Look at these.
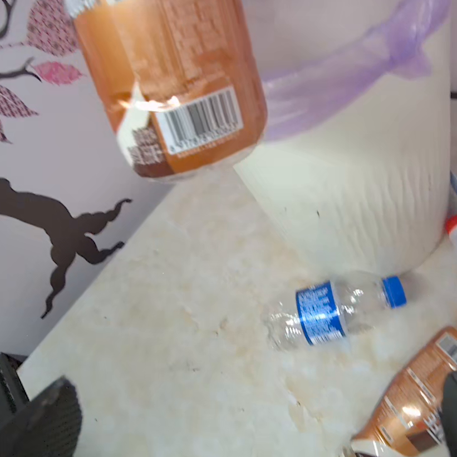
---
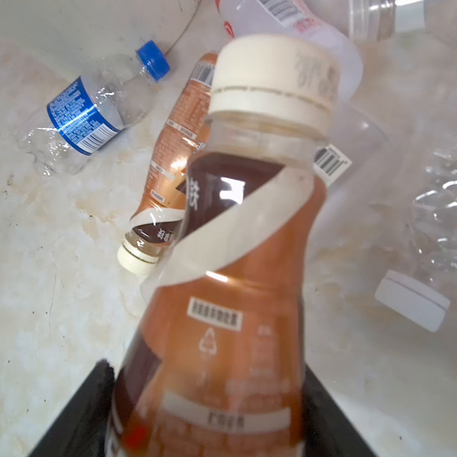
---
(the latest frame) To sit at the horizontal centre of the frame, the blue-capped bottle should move right.
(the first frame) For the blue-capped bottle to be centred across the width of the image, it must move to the left.
